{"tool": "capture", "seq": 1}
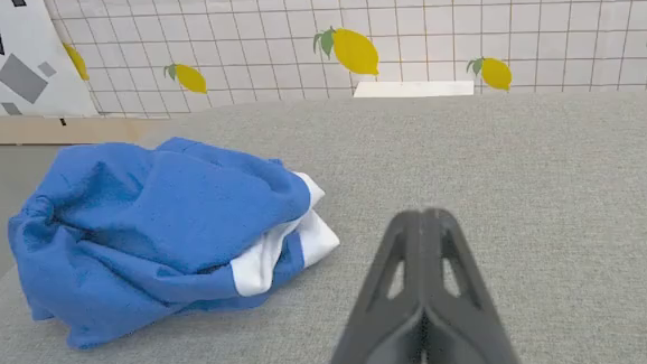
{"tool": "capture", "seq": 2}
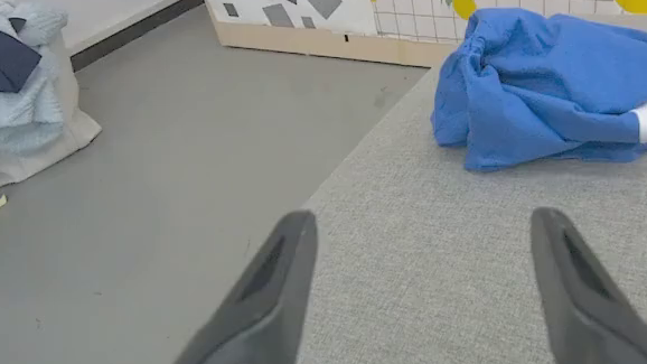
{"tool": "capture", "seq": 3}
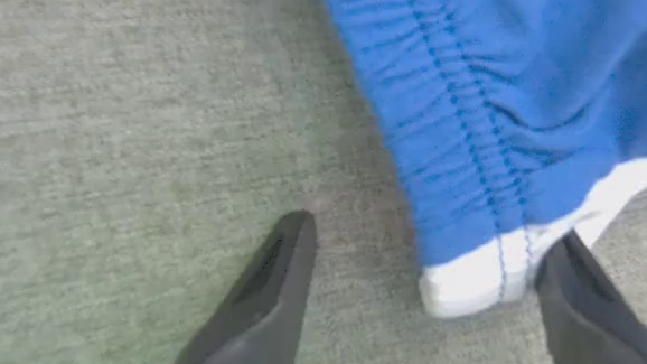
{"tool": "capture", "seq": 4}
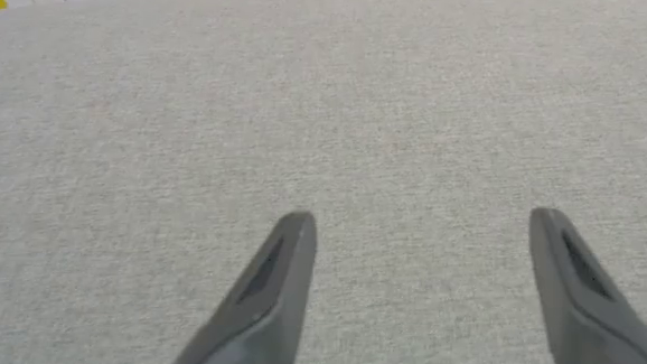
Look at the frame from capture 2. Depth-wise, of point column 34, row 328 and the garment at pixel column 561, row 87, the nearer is the garment at pixel column 561, row 87.
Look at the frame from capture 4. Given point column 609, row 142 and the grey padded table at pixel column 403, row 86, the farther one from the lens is the grey padded table at pixel column 403, row 86.
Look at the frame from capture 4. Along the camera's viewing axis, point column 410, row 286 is 184 mm out.
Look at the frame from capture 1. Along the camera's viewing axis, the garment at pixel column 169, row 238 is 274 mm out.
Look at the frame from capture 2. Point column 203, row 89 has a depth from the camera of 1470 mm.
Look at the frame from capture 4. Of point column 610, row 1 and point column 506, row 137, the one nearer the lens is point column 506, row 137.
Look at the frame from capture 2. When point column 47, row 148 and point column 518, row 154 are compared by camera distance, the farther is point column 47, row 148.
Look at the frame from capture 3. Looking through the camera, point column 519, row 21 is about 98 mm away.
